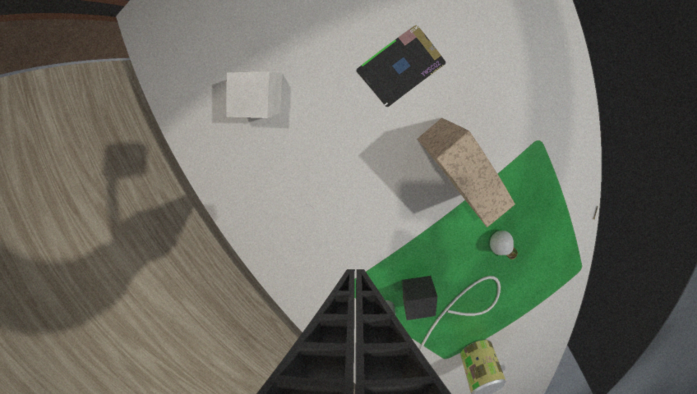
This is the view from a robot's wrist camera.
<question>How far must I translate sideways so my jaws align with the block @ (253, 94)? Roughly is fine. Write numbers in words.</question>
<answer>Ten centimetres to the left</answer>
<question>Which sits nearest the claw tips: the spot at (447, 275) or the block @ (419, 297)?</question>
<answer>The block @ (419, 297)</answer>
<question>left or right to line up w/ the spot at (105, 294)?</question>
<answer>Left</answer>
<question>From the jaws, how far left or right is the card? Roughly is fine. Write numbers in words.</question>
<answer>Five centimetres to the right</answer>
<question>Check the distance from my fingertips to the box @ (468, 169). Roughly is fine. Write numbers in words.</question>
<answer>Fifteen centimetres</answer>
